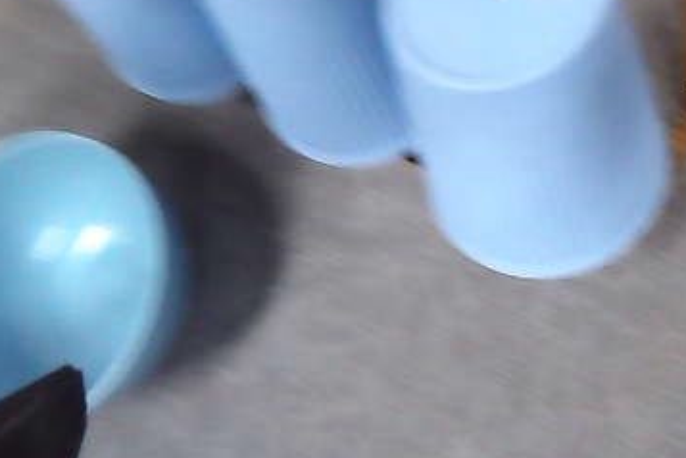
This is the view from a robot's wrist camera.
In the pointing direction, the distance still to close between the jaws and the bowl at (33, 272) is 24 cm.
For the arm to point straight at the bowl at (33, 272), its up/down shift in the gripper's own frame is 10 cm down.
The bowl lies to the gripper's left.
